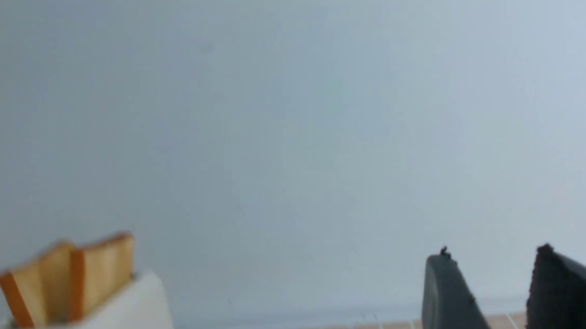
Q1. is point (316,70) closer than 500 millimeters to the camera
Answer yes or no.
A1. no

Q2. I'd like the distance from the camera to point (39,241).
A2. 832 millimeters

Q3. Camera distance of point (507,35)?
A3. 664 millimeters

